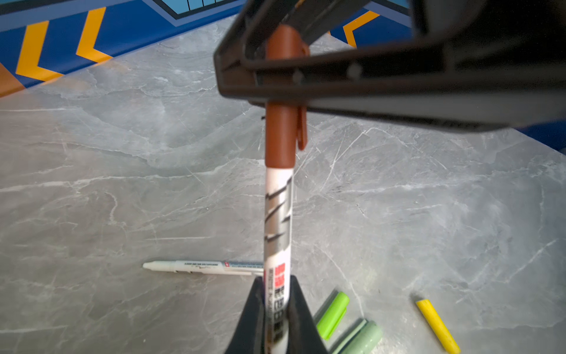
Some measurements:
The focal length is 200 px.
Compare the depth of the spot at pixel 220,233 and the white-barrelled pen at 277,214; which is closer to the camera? white-barrelled pen at 277,214
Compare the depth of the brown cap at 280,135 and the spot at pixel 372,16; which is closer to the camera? brown cap at 280,135
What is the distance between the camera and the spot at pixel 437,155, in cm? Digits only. 30.8
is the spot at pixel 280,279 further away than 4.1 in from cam No
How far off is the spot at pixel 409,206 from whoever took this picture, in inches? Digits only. 10.1
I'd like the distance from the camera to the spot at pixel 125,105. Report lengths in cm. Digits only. 29.5
